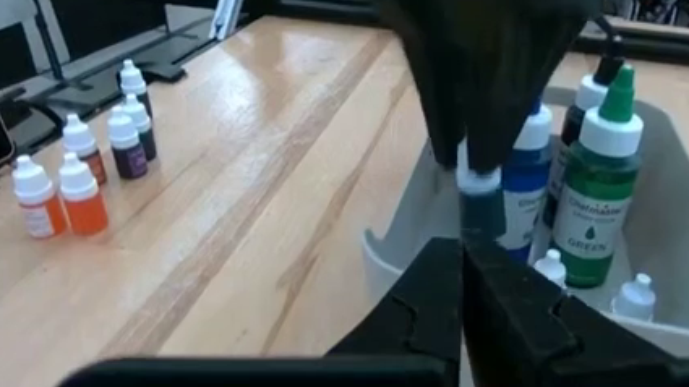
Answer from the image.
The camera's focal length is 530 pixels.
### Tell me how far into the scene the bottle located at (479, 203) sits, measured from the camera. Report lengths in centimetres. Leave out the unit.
20.1

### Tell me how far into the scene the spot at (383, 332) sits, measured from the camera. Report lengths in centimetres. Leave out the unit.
6.6

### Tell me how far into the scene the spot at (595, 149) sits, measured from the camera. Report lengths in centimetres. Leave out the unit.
23.3

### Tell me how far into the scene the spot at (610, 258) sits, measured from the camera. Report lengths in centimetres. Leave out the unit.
26.3

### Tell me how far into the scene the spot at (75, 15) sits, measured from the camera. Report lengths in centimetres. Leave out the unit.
260.2

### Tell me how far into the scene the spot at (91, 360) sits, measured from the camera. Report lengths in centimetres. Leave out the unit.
25.3

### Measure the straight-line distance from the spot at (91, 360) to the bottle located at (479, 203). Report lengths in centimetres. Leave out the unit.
18.5

